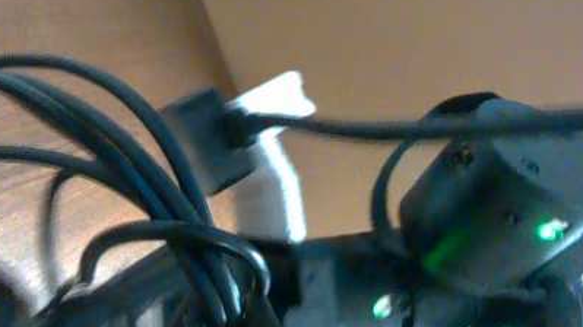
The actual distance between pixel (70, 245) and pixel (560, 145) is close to 38.7 cm.
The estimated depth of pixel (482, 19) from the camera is 83.0 cm.
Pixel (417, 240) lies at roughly 20.4 cm from the camera.
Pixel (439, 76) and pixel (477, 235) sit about 73.1 cm from each other.
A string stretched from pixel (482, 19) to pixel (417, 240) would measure 73.4 cm.
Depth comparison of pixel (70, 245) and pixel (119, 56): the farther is pixel (119, 56).
